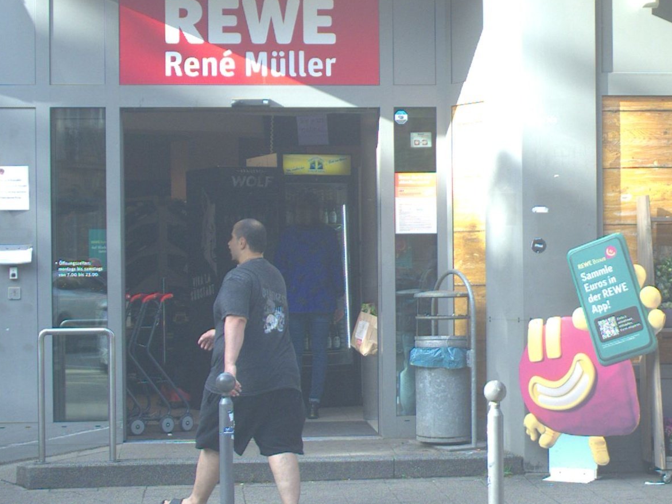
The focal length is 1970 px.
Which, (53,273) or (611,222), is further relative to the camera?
(53,273)

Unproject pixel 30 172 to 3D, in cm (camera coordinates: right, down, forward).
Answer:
(-208, -54, 1351)

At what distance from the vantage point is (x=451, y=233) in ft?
45.1

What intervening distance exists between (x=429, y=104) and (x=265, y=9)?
4.32 ft

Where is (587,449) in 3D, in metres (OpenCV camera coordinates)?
(1.60, 1.25, 12.42)

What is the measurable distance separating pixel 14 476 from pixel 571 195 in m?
4.11

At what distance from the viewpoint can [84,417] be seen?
1356 cm

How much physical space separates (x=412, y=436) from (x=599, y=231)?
213 centimetres

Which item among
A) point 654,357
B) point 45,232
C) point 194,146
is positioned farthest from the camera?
point 194,146

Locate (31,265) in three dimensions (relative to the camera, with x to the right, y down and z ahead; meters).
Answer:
(-2.07, 0.09, 13.47)

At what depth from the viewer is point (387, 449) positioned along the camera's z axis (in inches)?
522

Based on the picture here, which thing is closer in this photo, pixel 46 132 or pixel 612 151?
pixel 612 151

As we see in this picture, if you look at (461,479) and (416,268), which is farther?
(416,268)

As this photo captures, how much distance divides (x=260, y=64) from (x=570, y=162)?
7.79ft

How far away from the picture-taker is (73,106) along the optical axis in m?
13.5

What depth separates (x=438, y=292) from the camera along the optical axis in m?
13.8

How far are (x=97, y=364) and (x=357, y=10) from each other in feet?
9.95

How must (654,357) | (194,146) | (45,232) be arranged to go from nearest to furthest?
(654,357) < (45,232) < (194,146)

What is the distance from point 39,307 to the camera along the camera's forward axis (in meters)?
13.5

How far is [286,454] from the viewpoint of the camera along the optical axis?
10599 mm

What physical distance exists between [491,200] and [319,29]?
5.53 feet

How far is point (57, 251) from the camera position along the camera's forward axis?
44.4ft

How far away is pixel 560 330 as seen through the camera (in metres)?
12.5
